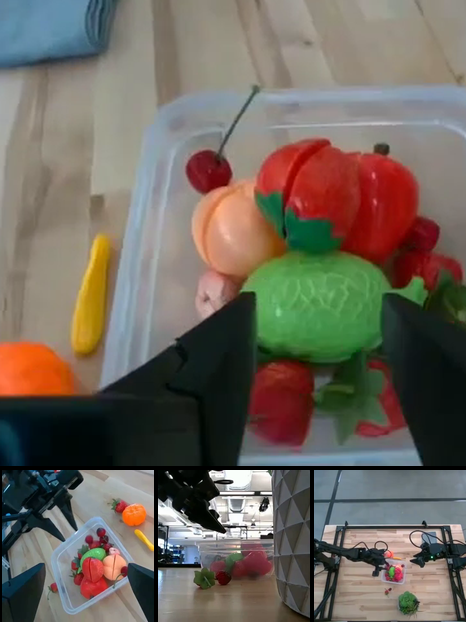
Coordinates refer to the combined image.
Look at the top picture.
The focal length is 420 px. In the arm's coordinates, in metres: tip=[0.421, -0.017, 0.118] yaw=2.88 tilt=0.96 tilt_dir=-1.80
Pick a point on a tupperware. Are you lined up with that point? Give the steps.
Tupperware: pixel (158, 246)
Spot straight below the gripper: (314, 392)
Offset right in the picture ≈ -0.087 m
Offset up in the picture ≈ 0.088 m
Picture right, in the arm's axes = (cos(yaw), sin(yaw)) = (cos(2.88), sin(2.88)) = (-0.966, 0.259)
Picture up, in the arm's axes = (-sin(yaw), cos(yaw)) = (-0.259, -0.966)
Move = offset right × picture right + offset up × picture up = -0.087 × (-0.966, 0.259) + 0.088 × (-0.259, -0.966) = (0.061, -0.108) m
New position = tip + move = (0.421, -0.017) + (0.061, -0.108) = (0.482, -0.125) m
Length of the move = √(0.061² + (-0.108)²) = 0.124 m
Lined up (within 0.02 m)? 0.124 ≥ 0.02, so no
